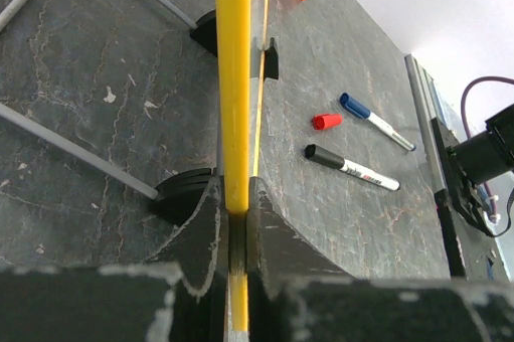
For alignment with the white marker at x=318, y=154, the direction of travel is right.
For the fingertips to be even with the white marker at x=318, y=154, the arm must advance 0.122 metres.
